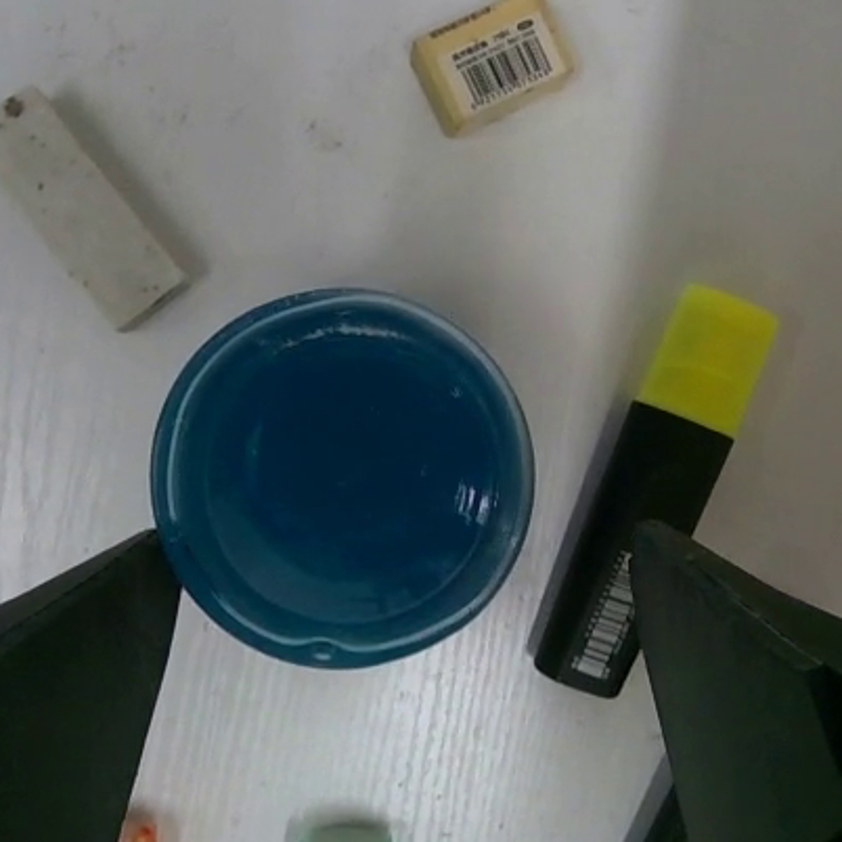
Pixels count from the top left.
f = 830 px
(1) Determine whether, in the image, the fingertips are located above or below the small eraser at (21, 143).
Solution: below
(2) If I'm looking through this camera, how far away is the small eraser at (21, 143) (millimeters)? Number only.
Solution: 184
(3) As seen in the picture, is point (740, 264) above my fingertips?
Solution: yes
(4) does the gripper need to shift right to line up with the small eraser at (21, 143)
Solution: no
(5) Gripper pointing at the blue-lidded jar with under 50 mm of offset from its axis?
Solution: yes
